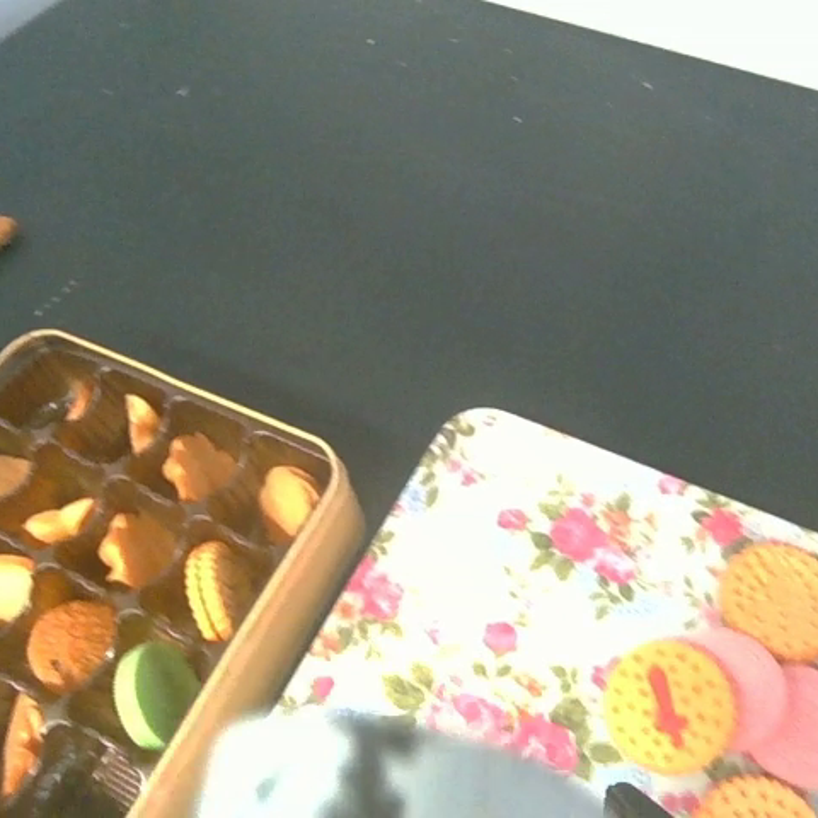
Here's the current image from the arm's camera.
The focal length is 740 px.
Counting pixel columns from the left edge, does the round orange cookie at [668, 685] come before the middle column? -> no
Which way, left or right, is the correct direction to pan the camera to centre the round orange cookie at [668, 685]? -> right
